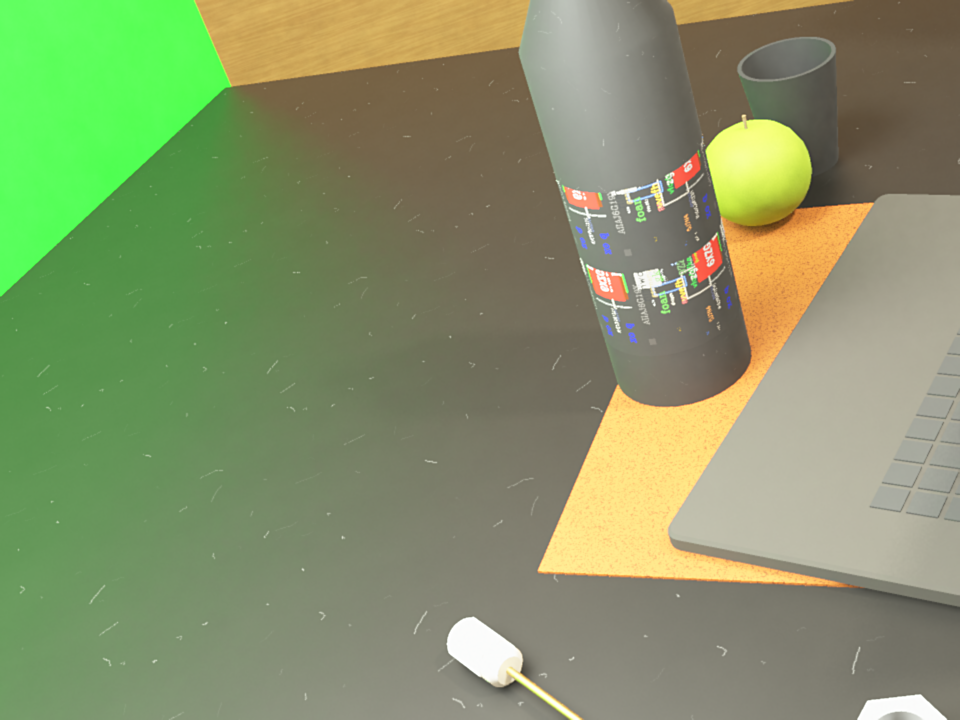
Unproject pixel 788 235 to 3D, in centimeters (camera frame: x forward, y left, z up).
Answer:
(94.9, -22.0, 8.9)

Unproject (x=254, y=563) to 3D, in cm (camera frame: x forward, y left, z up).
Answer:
(82.7, 14.0, -12.6)

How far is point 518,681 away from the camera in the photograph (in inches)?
26.22

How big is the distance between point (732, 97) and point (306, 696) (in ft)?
2.23

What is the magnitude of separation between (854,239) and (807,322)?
0.10 m

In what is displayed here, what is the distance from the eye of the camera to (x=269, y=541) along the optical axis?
841 mm

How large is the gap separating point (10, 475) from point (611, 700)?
1.807 ft

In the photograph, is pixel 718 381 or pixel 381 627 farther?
pixel 718 381

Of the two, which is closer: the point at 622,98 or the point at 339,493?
the point at 622,98

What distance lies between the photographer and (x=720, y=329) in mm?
805

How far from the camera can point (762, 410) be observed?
0.78 meters

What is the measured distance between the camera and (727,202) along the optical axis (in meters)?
0.94

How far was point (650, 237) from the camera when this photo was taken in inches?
29.88

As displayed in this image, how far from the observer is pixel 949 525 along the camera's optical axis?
2.175 ft

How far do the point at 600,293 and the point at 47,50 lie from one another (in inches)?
31.20

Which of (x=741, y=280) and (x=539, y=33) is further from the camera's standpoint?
(x=741, y=280)

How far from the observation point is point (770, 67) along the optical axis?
1.02 meters
